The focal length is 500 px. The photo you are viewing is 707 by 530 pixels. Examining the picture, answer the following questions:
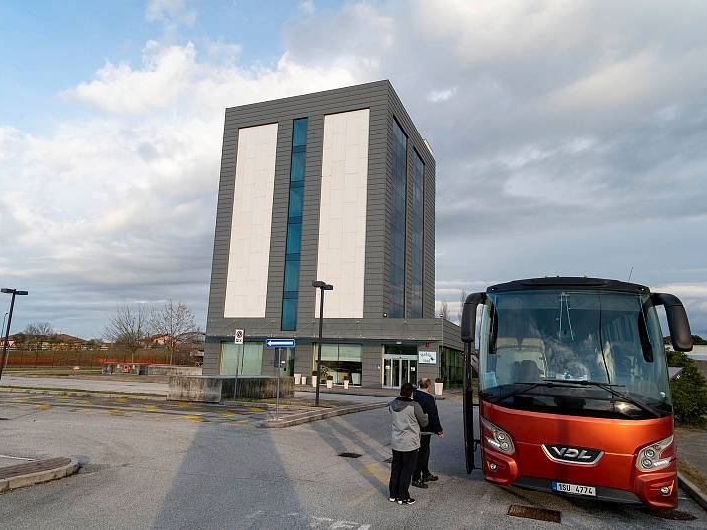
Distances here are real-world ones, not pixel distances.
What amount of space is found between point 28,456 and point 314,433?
664cm

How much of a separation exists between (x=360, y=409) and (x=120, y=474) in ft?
42.6

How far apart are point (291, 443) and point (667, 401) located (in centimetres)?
777

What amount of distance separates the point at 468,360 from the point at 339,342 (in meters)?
34.0

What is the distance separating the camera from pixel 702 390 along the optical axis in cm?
2124

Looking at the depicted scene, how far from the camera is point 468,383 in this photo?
7.54m

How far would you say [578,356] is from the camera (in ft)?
22.0

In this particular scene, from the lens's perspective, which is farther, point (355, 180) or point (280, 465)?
point (355, 180)

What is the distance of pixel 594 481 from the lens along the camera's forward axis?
5.95 metres

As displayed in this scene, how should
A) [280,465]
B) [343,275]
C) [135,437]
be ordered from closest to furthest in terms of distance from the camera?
[280,465] < [135,437] < [343,275]

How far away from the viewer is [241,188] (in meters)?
46.6

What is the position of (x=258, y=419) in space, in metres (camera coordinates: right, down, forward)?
(-2.96, 4.84, 15.39)

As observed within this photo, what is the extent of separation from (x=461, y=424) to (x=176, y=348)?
53.3 m

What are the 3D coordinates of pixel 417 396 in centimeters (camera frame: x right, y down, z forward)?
(102, 211, 800)

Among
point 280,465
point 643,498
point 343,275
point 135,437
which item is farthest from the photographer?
point 343,275

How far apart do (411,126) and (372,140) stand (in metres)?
9.95

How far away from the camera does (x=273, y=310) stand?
43.2 metres

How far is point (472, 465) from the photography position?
7.72m

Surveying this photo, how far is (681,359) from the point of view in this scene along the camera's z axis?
826 inches

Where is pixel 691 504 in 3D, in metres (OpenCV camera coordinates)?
(5.10, 3.62, 7.64)

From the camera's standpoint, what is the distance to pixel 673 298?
6.64m

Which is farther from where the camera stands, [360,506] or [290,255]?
[290,255]

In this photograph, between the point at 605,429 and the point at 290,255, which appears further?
the point at 290,255
